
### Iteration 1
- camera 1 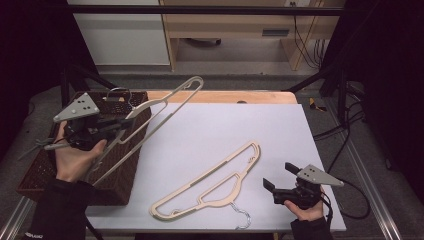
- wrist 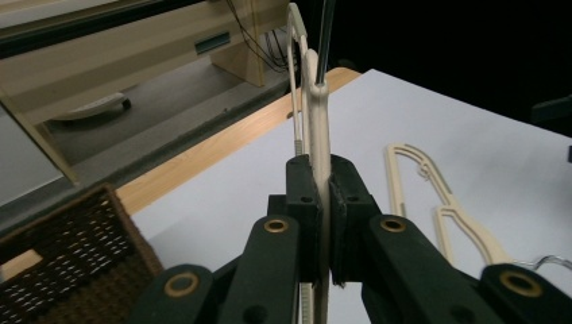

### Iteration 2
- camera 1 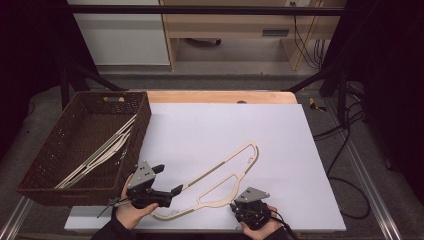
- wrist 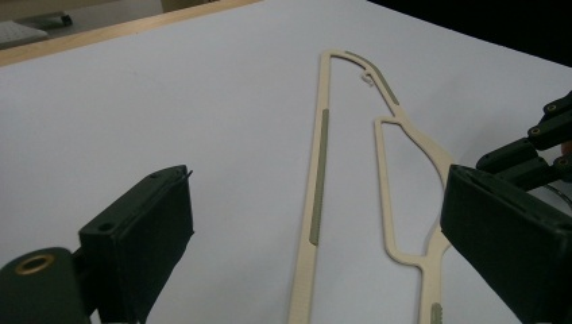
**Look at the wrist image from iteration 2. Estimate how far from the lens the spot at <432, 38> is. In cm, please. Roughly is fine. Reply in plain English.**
Roughly 44 centimetres from the viewpoint.

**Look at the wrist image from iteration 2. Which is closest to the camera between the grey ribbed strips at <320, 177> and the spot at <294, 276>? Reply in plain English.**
The spot at <294, 276> is in front.

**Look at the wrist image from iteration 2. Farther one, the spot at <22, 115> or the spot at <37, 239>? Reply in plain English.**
Probably the spot at <22, 115>.

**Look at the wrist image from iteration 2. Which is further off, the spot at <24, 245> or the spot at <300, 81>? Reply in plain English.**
The farther one is the spot at <300, 81>.

